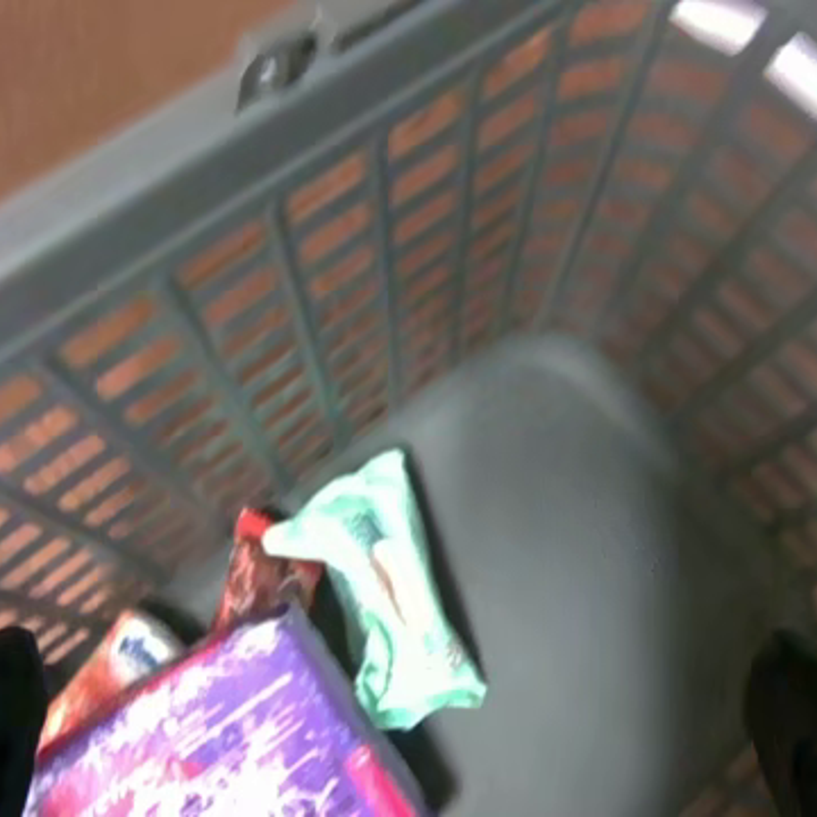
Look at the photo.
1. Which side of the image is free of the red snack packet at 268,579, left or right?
right
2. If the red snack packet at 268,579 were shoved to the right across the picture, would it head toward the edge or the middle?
the middle
